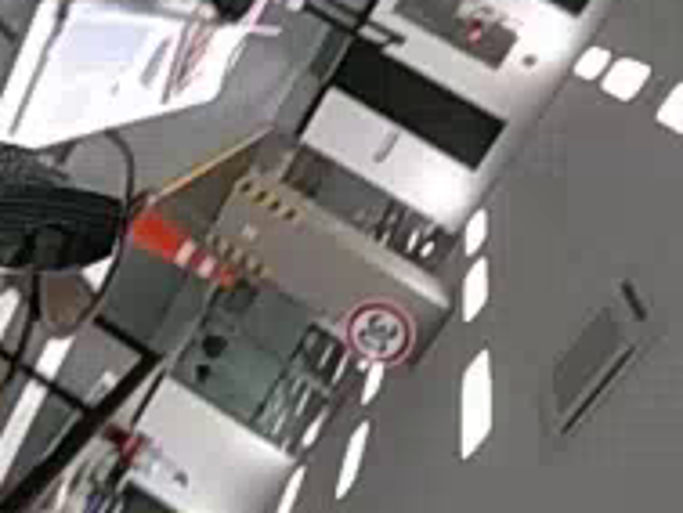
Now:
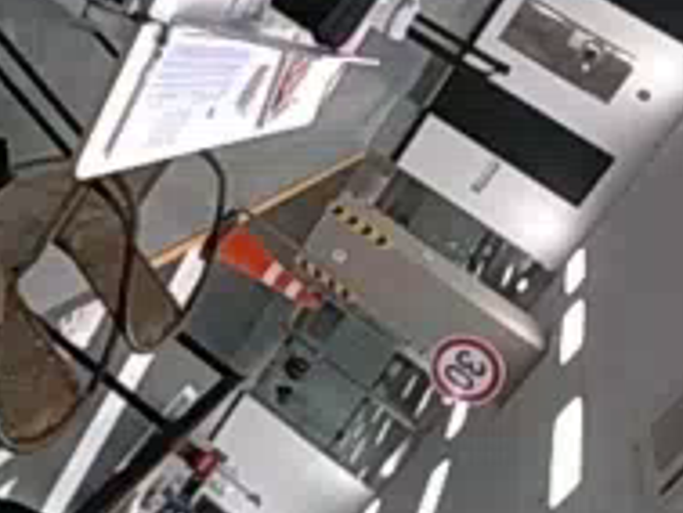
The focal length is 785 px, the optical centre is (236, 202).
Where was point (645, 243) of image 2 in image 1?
[537, 201]
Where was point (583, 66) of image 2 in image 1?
[472, 35]
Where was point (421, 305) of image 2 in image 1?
[332, 274]
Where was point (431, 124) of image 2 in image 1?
[332, 98]
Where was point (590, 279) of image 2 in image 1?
[490, 239]
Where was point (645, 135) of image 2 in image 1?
[532, 99]
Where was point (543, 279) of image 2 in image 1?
[446, 242]
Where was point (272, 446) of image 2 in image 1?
[196, 425]
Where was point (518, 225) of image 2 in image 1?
[420, 192]
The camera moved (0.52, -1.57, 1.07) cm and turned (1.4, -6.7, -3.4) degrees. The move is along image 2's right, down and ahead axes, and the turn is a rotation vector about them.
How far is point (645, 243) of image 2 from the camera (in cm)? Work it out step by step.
In image 1: (537, 201)
Lens distortion: small
With the camera's turn undone = (537, 201) rotated by (-1.4, 6.7, 3.4) degrees = (647, 242)
Shift in x = 647 - 645 = 2 px, too small to triangulate
Estimated depth ~ 654.2 cm
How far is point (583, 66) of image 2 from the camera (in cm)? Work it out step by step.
In image 1: (472, 35)
Lens distortion: small
With the camera's turn undone = (472, 35) rotated by (-1.4, 6.7, 3.4) degrees = (584, 66)
Shift in x = 584 - 583 = 1 px, too small to triangulate
Estimated depth ~ 823.2 cm
